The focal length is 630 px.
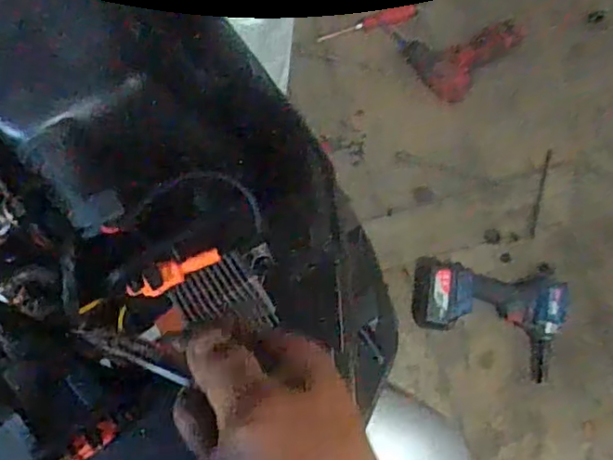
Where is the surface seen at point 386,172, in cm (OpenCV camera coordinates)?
(15.0, -10.9, 118.1)

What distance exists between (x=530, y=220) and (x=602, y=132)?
0.20 m

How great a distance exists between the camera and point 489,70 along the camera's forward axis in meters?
1.16

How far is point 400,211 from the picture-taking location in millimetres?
1169

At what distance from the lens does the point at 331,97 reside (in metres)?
1.22

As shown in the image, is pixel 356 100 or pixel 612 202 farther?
pixel 356 100

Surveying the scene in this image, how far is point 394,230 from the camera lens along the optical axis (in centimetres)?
117.2

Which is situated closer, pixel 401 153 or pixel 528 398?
pixel 528 398

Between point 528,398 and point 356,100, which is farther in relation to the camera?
point 356,100

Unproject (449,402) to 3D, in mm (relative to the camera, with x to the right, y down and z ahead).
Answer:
(243, 295, 1074)

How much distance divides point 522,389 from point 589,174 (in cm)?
39.0

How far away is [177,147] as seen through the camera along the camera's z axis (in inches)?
13.26

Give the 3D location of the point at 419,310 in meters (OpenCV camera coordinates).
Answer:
(0.196, 0.139, 1.095)

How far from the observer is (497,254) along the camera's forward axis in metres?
1.14

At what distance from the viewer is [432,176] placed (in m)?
1.14

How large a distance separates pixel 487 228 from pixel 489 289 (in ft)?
0.41

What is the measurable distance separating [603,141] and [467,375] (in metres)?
0.47

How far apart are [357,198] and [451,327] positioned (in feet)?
0.99

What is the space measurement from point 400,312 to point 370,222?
18.1 centimetres

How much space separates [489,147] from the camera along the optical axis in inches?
45.16

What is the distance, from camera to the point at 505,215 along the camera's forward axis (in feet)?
3.73
